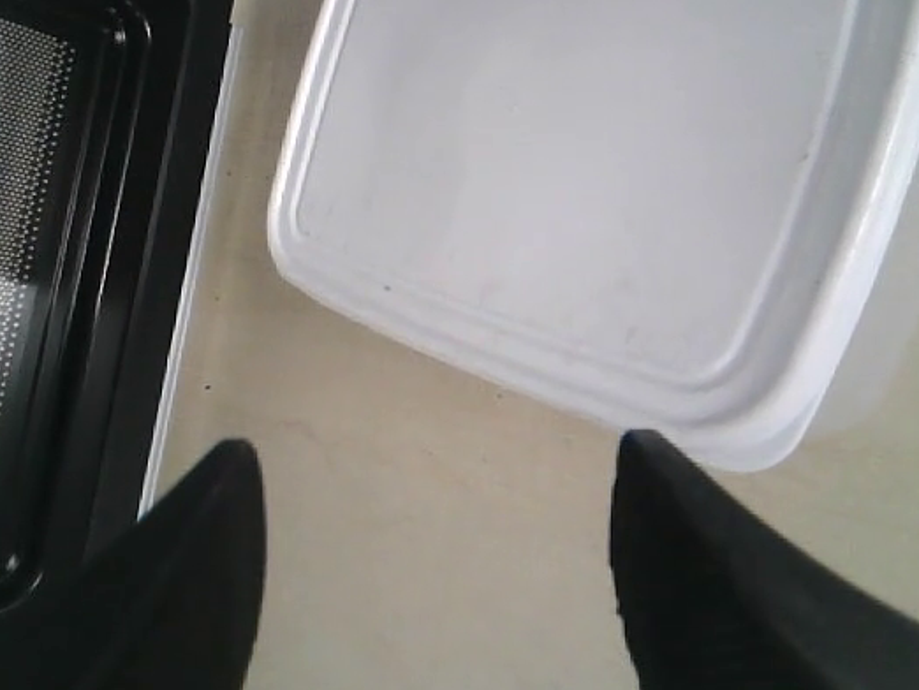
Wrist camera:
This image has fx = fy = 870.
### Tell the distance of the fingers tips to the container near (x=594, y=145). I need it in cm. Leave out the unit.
11.9

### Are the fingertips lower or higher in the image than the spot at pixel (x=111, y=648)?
higher

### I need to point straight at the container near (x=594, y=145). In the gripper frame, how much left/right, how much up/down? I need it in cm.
4.2 to the right; 2.5 up

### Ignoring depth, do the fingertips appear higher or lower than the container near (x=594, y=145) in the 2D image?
lower

